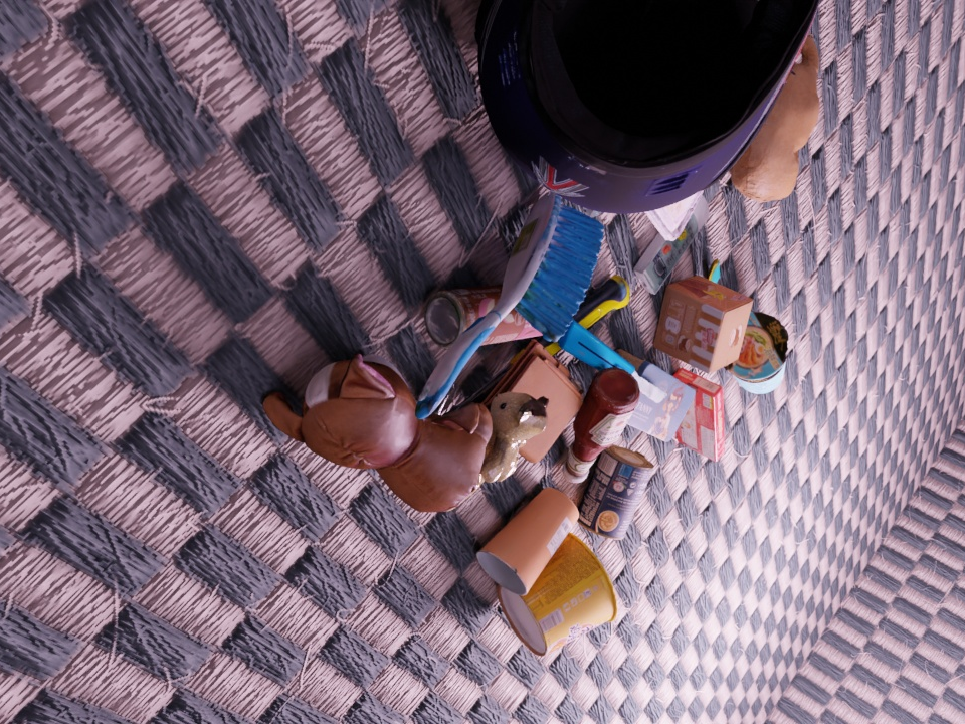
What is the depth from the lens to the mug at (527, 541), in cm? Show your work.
Edge pixels: (572, 501), (495, 582)
Real size across the line of sight ≈ 13.9 cm
Apparent size = √((572 − 495)² + (582 − 501)²) = 112 px
Focal length ≈ 920 px
Depth = focal length × real size ÷ apparent size = 920 × 13.9 ÷ 112 = 114.2 cm
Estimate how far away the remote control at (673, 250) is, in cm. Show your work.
Edge pixels: (702, 197), (642, 288)
Real size across the line of sight ≈ 13.8 cm
Apparent size = √((702 − 642)² + (288 − 197)²) = 109 px
Depth = focal length × real size ÷ apparent size = 920 × 13.8 ÷ 109 = 116.5 cm
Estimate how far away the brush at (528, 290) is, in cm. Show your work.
Edge pixels: (560, 196), (424, 417)
Real size across the line of sight ≈ 24.1 cm
Apparent size = √((560 − 424)² + (417 − 196)²) = 259 px
Depth = focal length × real size ÷ apparent size = 920 × 24.1 ÷ 259 = 85.6 cm
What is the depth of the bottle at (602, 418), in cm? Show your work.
Edge pixels: (626, 371), (571, 481)
Real size across the line of sight ≈ 14.9 cm
Apparent size = √((626 − 571)² + (481 − 371)²) = 123 px
Depth = focal length × real size ÷ apparent size = 920 × 14.9 ÷ 123 = 111.4 cm
